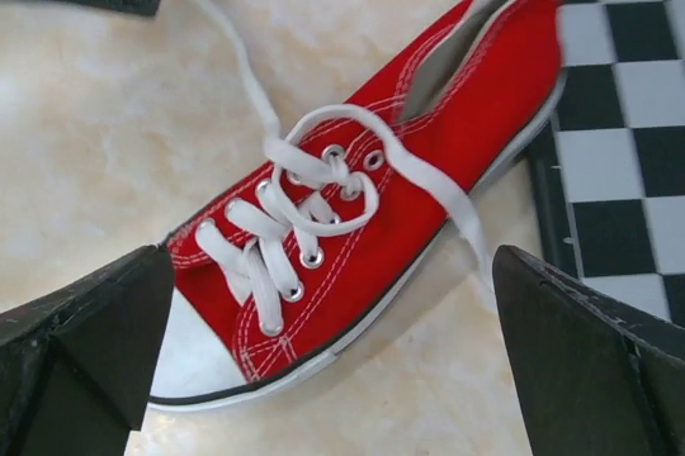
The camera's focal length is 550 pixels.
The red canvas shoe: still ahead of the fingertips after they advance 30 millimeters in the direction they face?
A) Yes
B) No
A
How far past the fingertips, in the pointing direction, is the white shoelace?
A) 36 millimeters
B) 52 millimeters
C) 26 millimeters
A
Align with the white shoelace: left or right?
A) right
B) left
B
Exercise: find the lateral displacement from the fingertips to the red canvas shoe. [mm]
left by 15 millimeters
